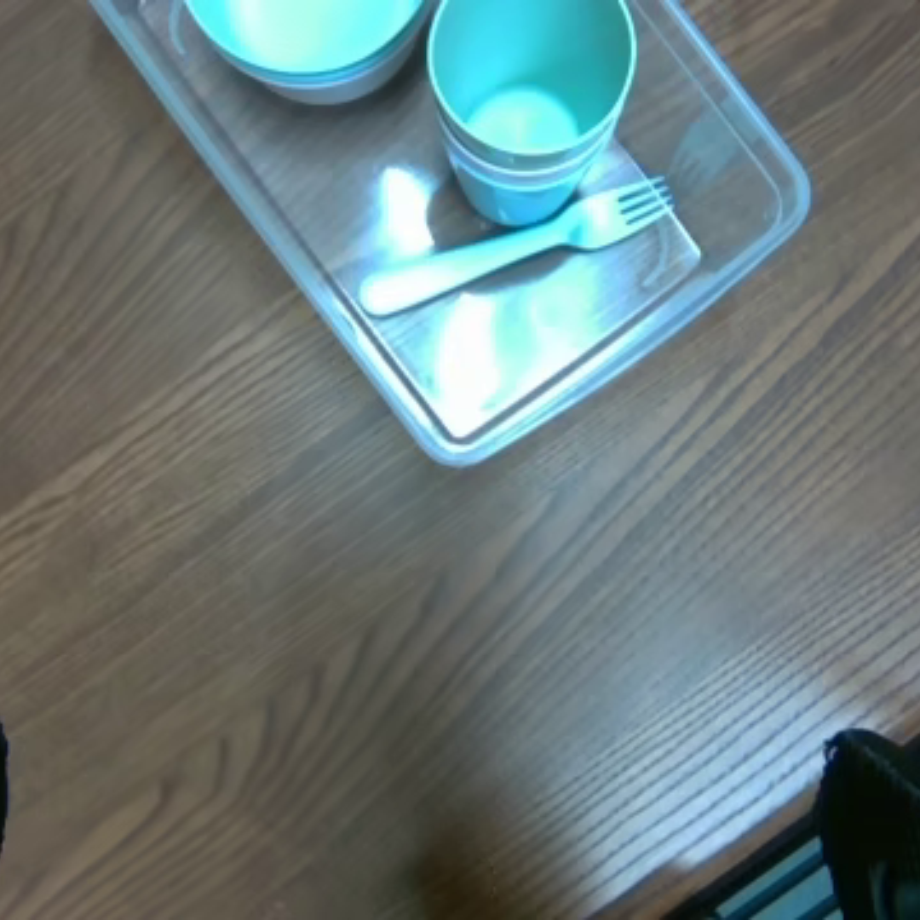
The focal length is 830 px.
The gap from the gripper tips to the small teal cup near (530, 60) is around 13.3 inches.
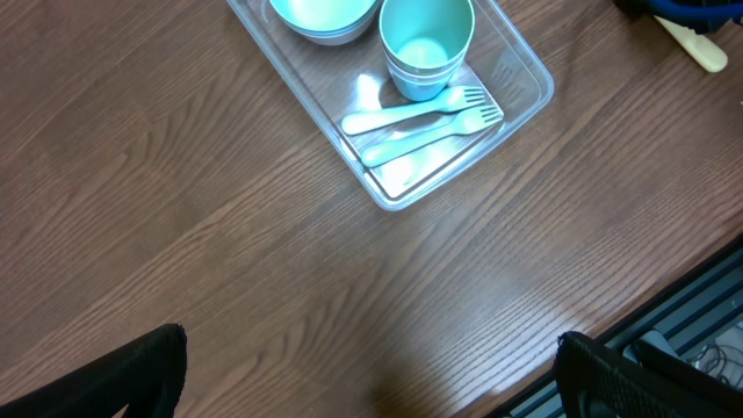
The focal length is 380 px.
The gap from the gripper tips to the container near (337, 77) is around 15.1 inches.
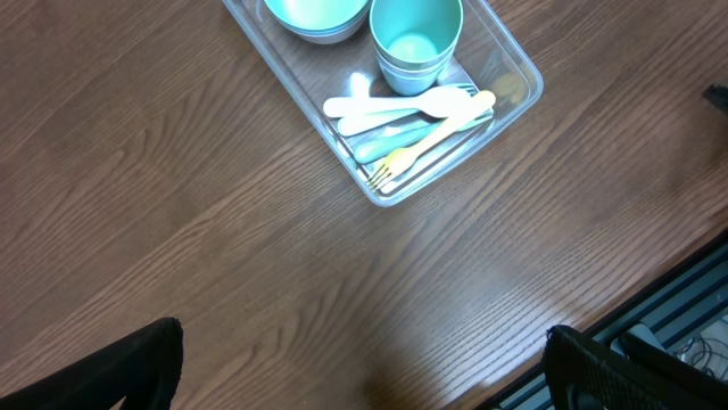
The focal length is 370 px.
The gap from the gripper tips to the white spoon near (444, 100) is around 13.6 inches.
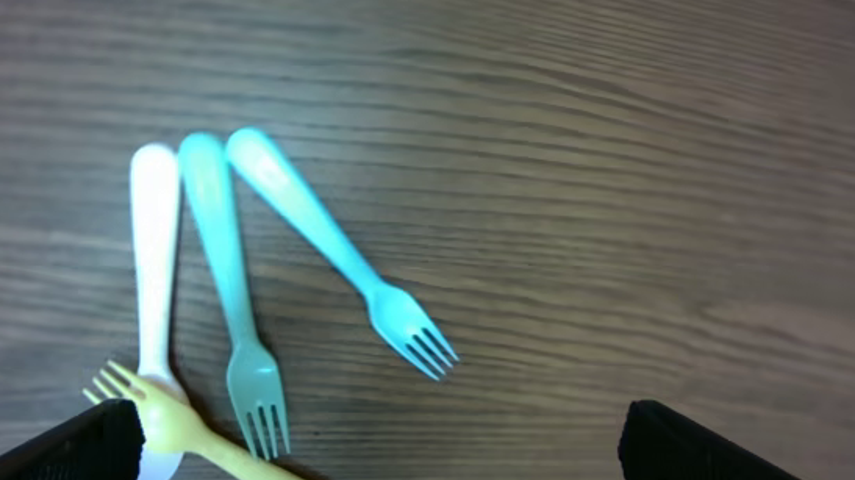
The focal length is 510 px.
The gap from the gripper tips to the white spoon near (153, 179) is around 7.3 inches.
